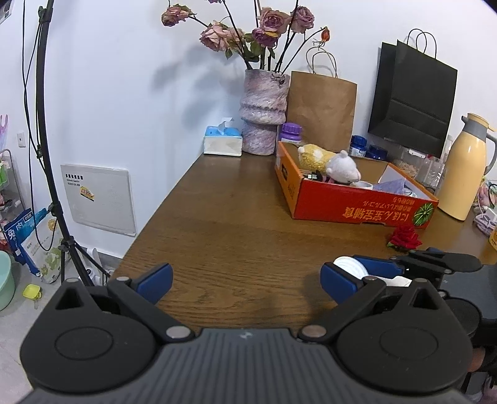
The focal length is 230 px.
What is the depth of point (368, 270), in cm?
20.2
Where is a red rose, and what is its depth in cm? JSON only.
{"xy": [404, 237], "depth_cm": 31.3}
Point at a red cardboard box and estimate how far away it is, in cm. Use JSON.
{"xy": [311, 199], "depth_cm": 35.3}
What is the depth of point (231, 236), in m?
0.318
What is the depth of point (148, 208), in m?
0.917
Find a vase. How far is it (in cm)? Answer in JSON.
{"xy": [263, 103], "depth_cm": 56.3}
